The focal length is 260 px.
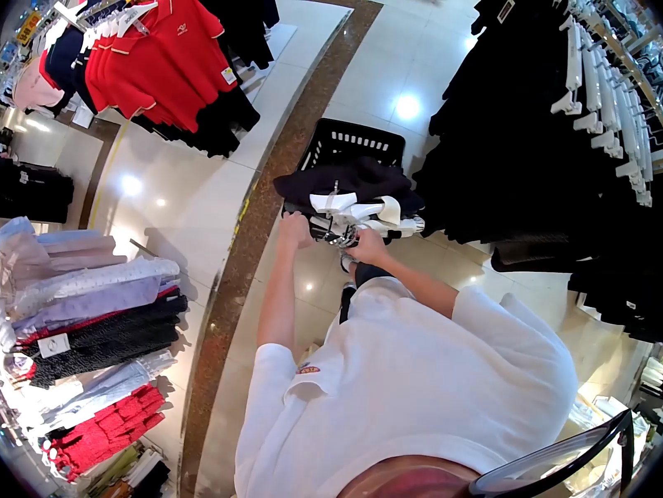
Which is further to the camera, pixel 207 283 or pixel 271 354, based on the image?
pixel 207 283

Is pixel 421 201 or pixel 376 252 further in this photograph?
pixel 421 201

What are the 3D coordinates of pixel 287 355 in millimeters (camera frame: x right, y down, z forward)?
(-68, 163, 364)

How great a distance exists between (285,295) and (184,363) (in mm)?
1573

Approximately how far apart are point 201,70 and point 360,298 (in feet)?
3.332

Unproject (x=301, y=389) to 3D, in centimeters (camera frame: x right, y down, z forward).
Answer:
(-4.3, 20.1, 32.3)

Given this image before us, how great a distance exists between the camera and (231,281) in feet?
4.826

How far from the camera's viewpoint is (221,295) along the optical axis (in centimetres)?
145.0

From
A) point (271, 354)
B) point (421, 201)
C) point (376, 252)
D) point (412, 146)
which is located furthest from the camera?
point (412, 146)

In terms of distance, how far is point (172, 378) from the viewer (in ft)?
4.819

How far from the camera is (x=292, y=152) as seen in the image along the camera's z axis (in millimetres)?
1393

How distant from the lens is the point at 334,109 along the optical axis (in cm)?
138.7

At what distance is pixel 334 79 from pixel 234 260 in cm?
130.7

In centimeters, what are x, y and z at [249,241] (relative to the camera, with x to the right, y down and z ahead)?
(-47.9, -4.2, 143.4)

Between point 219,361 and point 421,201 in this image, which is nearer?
point 421,201

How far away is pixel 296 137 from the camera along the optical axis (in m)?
1.396

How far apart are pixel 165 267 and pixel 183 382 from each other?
3.168 feet

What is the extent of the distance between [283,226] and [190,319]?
1.323 m

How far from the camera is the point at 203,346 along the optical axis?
148.3 centimetres

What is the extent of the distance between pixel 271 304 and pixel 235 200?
115.3cm

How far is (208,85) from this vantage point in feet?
2.719

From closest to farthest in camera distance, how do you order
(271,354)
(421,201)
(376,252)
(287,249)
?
(271,354) < (287,249) < (376,252) < (421,201)

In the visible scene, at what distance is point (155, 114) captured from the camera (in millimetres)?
773
